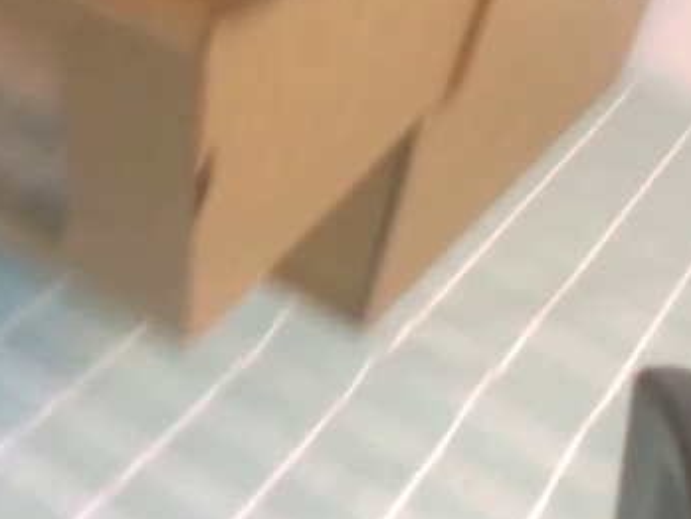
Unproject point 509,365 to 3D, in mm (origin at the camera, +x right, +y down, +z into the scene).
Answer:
(78, 51, 582)

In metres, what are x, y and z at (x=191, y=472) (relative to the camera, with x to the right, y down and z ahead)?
(-0.064, 0.088, 0.495)

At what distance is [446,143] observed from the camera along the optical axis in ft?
1.75

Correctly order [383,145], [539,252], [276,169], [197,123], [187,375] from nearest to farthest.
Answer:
1. [197,123]
2. [276,169]
3. [383,145]
4. [187,375]
5. [539,252]

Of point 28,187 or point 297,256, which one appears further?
point 297,256

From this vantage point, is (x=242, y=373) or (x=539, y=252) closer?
(x=242, y=373)

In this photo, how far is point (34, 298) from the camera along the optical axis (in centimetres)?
55.5

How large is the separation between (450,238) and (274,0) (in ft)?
1.10

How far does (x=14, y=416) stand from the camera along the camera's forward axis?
49.9 cm

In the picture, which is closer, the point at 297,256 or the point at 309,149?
the point at 309,149

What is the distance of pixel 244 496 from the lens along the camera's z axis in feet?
1.61

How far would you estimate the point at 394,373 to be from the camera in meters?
0.56

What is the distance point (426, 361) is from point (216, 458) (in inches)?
4.76

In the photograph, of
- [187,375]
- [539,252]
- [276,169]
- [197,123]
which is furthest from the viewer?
[539,252]

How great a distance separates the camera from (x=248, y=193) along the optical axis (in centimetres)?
35.5

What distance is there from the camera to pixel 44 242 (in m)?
0.38

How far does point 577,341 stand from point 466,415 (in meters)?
0.09

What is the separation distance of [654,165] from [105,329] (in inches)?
14.50

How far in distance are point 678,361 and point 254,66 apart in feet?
1.19

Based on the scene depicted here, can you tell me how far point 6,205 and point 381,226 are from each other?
0.649 ft

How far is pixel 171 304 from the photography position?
1.194ft

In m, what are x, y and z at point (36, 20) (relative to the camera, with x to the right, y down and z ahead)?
(-0.085, -0.066, 0.323)

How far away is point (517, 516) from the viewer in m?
0.51
